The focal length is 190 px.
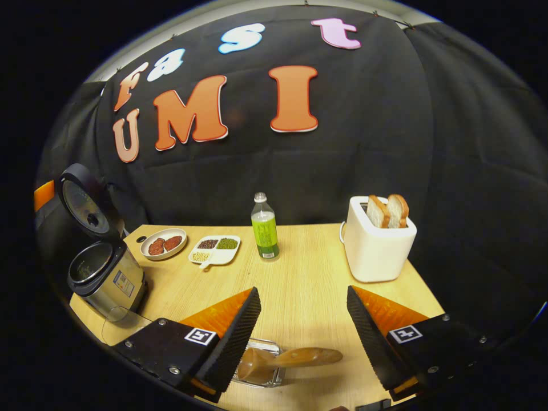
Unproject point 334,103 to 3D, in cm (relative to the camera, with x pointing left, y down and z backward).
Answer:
(-19.2, -40.8, -51.2)

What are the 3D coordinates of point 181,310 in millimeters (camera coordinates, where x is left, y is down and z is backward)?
(236, 277, -324)

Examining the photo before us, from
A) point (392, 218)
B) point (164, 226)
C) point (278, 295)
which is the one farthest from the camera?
point (164, 226)

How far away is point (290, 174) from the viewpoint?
645 mm

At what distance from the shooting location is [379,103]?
47.9 cm

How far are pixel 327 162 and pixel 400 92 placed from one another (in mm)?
464

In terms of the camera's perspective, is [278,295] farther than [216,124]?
No

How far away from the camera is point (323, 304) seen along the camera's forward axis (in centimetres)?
32.1

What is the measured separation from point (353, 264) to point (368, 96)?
63.5cm

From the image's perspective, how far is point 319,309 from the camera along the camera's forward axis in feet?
1.02

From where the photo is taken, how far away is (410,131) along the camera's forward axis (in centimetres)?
49.1

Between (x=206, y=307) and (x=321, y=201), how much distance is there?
1.817 ft

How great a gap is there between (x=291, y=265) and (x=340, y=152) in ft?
1.49

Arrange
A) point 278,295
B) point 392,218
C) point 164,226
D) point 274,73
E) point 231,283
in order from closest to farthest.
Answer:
point 392,218 → point 278,295 → point 231,283 → point 274,73 → point 164,226

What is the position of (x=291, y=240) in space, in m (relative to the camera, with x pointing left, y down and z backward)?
(-0.058, 0.133, -0.594)

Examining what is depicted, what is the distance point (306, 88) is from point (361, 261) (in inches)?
24.79

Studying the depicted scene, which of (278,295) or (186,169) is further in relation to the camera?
(186,169)

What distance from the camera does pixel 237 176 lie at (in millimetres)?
674

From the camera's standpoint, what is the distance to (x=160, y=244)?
0.62m

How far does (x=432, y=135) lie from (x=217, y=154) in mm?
874

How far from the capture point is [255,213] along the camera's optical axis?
0.46 m

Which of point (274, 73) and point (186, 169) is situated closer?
point (274, 73)

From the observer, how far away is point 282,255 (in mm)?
519
